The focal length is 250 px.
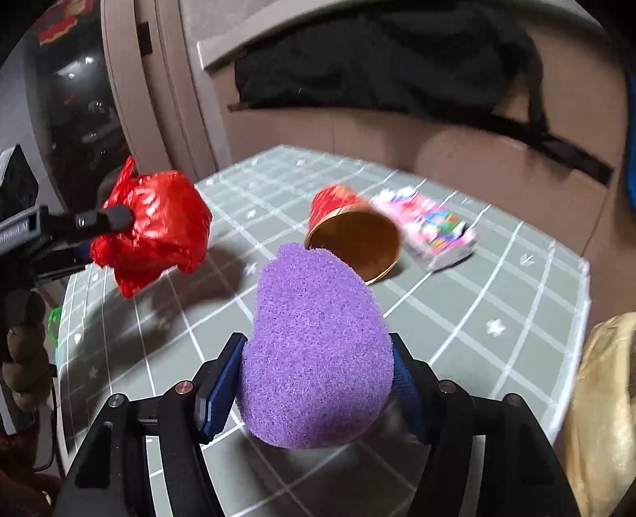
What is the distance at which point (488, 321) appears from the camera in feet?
0.502

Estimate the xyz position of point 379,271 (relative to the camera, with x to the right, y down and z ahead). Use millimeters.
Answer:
(49, 10, 196)

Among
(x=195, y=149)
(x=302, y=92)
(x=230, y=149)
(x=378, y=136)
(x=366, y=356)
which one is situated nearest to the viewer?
(x=366, y=356)

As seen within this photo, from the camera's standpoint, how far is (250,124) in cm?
60.9

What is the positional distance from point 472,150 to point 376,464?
1.091ft

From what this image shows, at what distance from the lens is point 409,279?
196 millimetres

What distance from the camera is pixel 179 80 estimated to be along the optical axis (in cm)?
54.1

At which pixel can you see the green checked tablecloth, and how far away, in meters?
(500,289), 0.172 meters

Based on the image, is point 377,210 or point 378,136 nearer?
point 377,210

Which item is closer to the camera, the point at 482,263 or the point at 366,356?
the point at 366,356

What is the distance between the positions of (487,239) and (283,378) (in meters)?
0.239

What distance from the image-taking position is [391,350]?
0.325 feet

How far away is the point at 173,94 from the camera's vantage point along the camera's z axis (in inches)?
22.57

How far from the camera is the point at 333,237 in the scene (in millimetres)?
183

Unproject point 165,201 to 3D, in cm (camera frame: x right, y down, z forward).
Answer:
(-10.5, -4.1, 14.7)

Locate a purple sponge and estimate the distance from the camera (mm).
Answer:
[316,350], 93 mm

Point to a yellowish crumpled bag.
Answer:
(610,403)

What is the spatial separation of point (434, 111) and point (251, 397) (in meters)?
0.345

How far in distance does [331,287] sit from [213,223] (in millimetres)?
249

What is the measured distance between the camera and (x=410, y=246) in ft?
0.708
